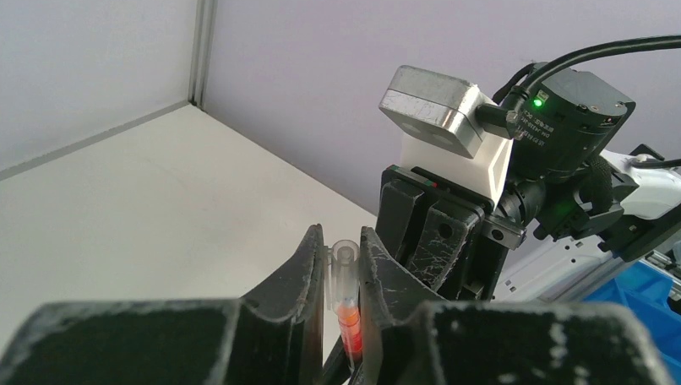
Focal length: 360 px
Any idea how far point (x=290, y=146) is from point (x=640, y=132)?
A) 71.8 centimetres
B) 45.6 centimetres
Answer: A
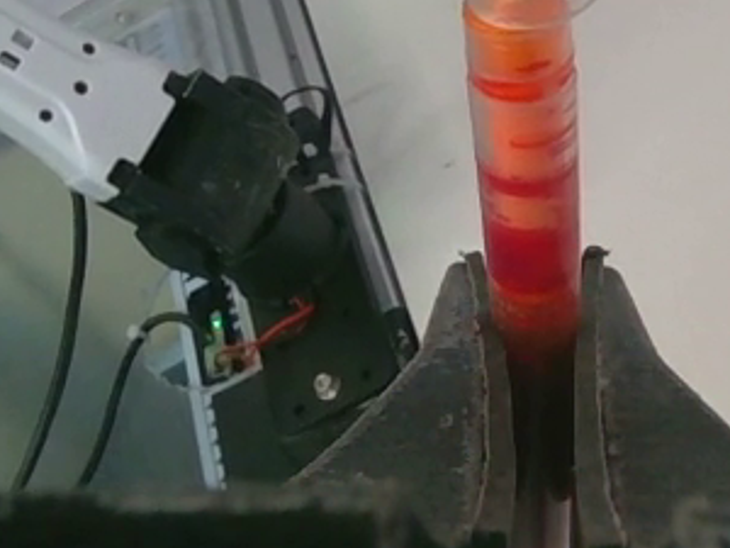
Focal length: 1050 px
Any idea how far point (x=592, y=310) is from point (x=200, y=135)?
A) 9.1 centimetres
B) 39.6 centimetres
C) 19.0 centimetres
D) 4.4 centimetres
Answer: B
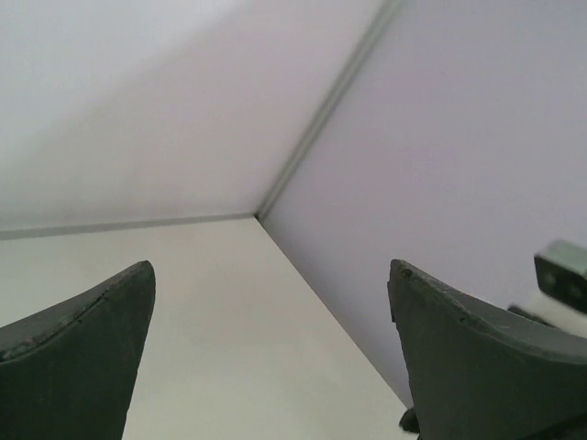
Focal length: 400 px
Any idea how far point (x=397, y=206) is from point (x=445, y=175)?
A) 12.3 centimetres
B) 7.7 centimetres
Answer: A
